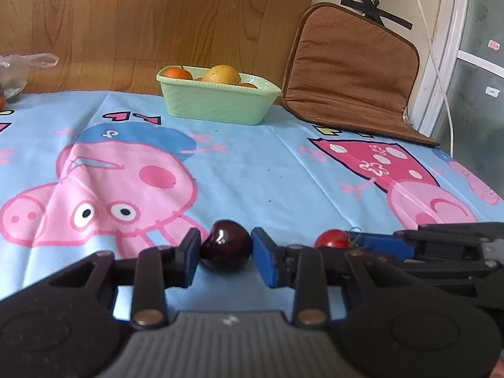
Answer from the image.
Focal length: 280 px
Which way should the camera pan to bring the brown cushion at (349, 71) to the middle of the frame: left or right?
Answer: Right.
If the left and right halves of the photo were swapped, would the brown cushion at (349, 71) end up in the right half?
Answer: No.
